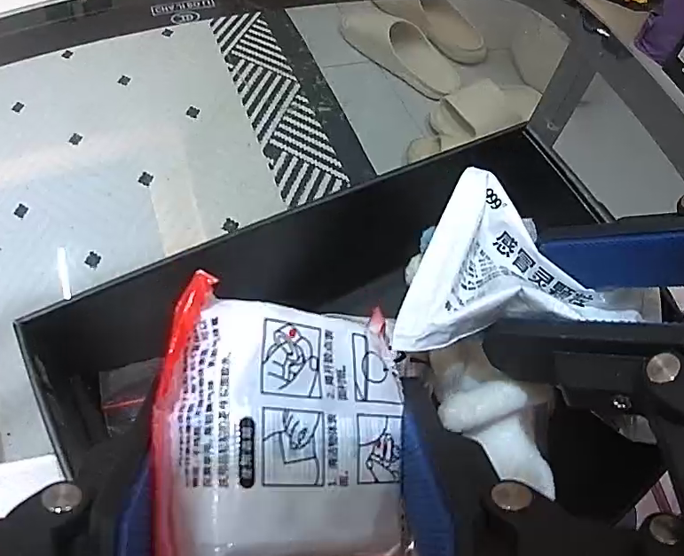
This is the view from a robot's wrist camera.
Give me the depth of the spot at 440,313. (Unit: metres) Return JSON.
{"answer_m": 0.122}
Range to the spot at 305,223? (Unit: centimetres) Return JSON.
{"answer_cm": 15.1}
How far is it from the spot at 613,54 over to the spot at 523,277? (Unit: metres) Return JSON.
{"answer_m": 0.340}
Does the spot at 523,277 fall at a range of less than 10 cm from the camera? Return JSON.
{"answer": false}
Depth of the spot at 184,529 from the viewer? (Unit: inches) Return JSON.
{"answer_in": 3.3}
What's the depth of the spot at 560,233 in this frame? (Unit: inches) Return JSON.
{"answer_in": 5.6}
